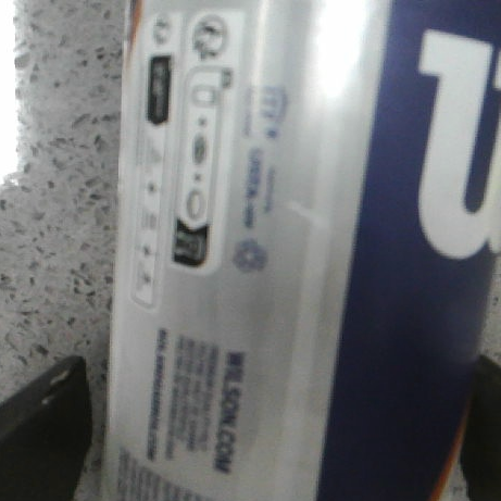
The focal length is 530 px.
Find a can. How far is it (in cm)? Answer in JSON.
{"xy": [320, 147], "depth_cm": 6.8}
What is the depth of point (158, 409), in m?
0.082
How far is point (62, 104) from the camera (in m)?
0.127
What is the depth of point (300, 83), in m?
0.066
